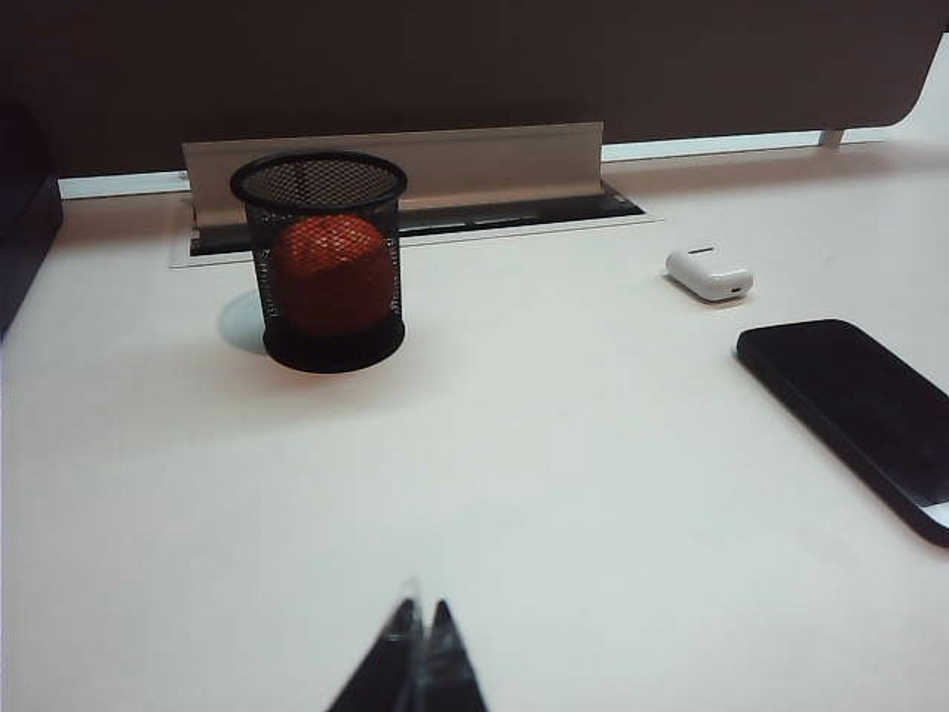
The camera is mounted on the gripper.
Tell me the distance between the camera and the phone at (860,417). 0.338 m
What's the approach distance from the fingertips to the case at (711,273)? 0.360 m
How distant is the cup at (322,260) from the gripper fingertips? 0.277 m
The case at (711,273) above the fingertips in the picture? Yes
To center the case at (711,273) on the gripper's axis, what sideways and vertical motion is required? 0.156 m right; 0.090 m down
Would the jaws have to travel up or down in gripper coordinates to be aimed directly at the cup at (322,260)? Down
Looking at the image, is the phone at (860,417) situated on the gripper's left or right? Right
